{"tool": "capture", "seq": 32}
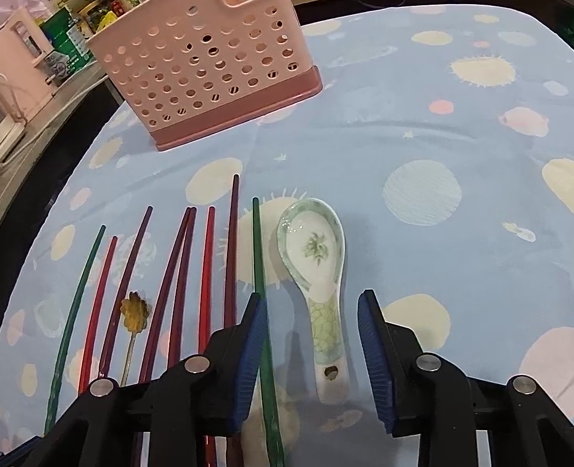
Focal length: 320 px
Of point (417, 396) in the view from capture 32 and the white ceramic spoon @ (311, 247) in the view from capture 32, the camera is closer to point (417, 396) in the view from capture 32.
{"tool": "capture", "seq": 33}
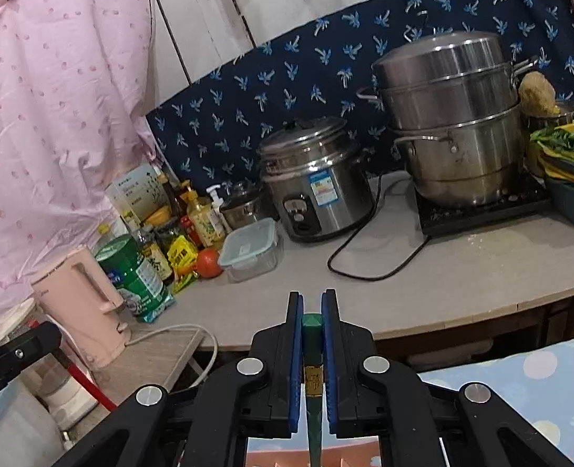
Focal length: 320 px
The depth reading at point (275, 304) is 64.3 cm.
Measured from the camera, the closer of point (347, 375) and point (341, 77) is point (347, 375).
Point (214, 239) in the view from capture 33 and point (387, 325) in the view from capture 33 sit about 64.9 cm from each other.
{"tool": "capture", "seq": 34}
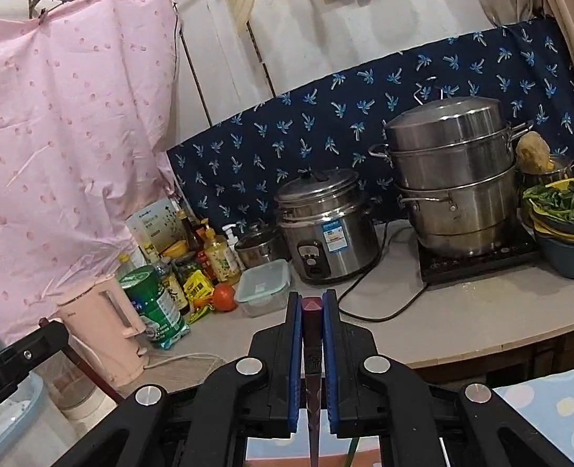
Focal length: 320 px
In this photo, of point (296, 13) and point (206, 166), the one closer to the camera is point (296, 13).
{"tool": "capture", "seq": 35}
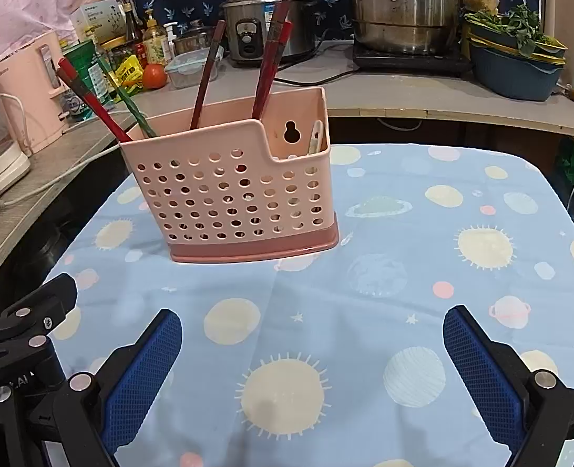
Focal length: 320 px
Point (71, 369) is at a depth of 25.3 cm.
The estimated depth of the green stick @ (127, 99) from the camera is 28.0 cm.
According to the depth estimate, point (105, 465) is 4.5 cm from the camera.
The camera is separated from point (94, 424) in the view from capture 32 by 5.5 cm.
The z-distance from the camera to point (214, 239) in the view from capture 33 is 98.6 cm.
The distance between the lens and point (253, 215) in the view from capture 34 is 122.6 cm.
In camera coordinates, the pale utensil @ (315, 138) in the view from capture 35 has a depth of 30.1 cm.
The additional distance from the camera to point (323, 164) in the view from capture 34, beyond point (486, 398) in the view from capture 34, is 96.9 cm.
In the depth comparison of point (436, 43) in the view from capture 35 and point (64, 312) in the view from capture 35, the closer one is point (64, 312) in the view from capture 35.
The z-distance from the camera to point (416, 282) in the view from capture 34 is 71.2 cm.
